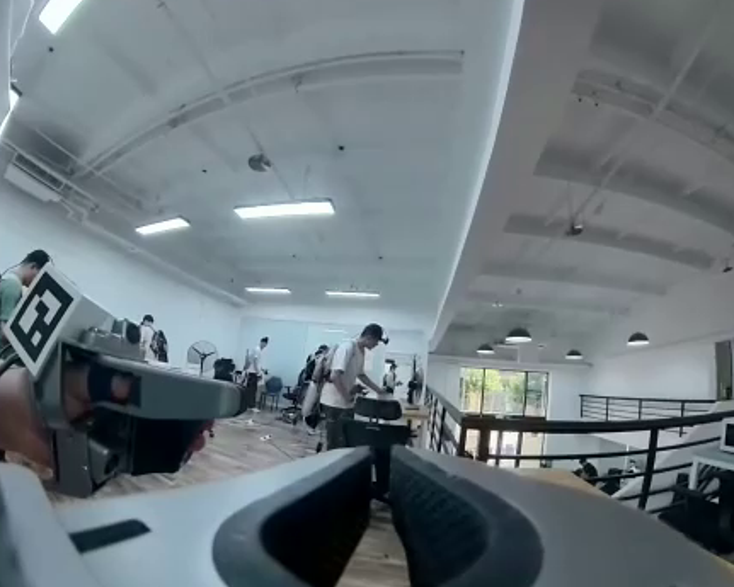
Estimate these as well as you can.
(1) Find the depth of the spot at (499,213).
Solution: 51.1 inches
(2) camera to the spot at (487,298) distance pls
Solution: 232.0 inches
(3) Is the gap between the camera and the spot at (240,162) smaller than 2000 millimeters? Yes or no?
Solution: No
